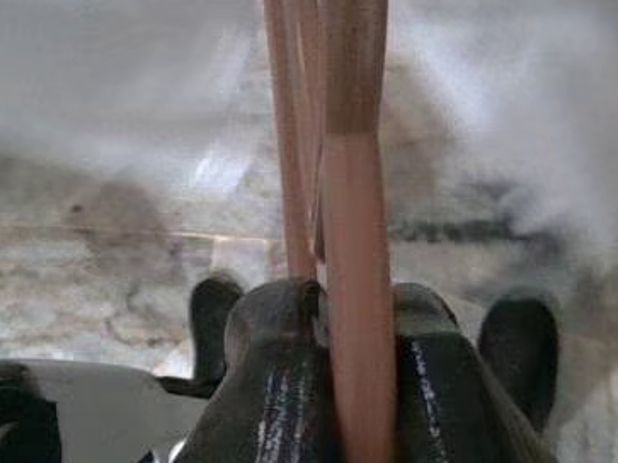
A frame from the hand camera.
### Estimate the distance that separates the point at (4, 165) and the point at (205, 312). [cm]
Around 32.2 centimeters.

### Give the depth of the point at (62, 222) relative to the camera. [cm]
It's 76.6 centimeters away.

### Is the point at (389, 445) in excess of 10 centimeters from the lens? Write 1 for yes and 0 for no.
0

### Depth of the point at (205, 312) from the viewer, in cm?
66.0 centimeters, roughly.

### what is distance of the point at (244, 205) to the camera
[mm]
686 millimeters, roughly.

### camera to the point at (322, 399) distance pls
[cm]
Its depth is about 6.4 centimeters.

